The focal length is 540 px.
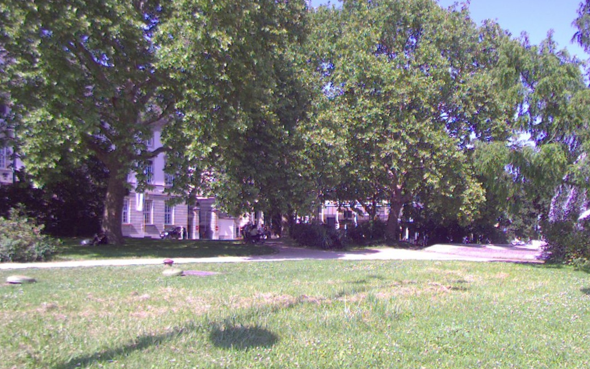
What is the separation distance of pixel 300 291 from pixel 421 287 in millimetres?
2543

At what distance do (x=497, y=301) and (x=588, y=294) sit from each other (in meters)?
3.09

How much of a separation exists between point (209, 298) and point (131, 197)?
62285 millimetres

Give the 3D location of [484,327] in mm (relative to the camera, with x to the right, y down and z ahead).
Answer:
(2302, 1655, 6291)

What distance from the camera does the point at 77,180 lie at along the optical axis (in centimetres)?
3533

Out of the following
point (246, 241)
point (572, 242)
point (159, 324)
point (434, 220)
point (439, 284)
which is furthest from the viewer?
point (434, 220)

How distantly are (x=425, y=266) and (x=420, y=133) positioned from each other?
20.7m

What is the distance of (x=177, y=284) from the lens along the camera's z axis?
8.70m

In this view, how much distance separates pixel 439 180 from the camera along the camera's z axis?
36.8 meters

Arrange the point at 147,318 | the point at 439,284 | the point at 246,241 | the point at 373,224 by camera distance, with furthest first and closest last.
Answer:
the point at 373,224
the point at 246,241
the point at 439,284
the point at 147,318

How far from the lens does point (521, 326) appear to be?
6571mm

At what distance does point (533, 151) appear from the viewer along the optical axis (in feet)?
60.1

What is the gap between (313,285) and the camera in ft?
28.7

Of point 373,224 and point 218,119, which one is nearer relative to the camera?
point 218,119

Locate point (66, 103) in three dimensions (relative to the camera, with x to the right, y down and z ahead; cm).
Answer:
(-835, -282, 2100)

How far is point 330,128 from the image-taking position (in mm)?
29642

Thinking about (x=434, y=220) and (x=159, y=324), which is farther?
(x=434, y=220)

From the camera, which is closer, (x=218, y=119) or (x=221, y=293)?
(x=221, y=293)

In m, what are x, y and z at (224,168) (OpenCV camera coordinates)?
(-3.14, -0.67, 24.99)

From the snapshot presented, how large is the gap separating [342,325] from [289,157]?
22.0 metres

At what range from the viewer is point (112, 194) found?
98.6ft

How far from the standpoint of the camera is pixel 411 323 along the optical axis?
6.20 meters

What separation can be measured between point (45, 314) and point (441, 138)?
32900 millimetres
